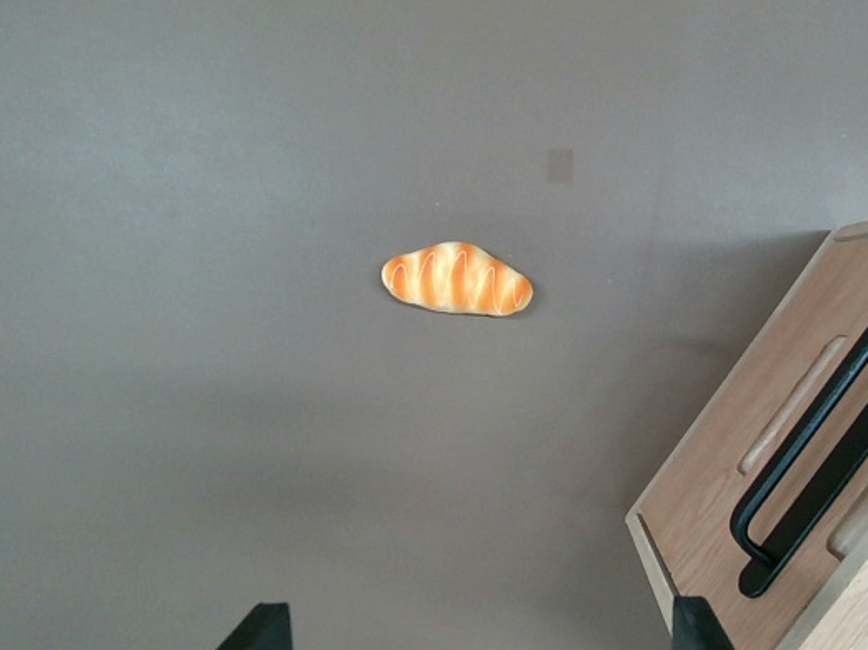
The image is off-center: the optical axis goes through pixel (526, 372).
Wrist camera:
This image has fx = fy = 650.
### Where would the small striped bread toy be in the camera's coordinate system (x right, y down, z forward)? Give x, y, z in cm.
(-6.8, -8.2, 56.7)

